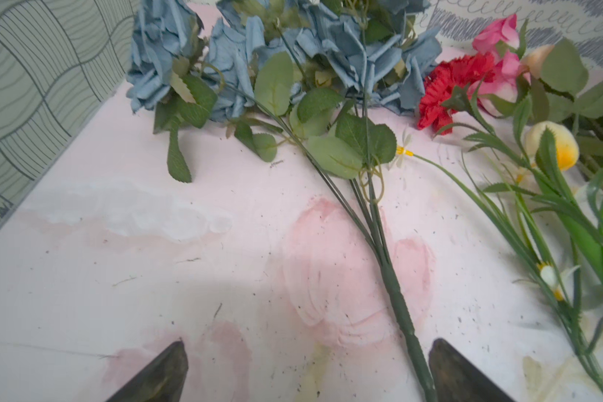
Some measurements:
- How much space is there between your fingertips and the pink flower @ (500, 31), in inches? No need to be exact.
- 16 inches
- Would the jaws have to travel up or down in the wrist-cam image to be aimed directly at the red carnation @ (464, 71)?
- up
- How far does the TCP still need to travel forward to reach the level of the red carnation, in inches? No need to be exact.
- 7 inches
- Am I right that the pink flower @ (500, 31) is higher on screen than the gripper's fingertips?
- yes
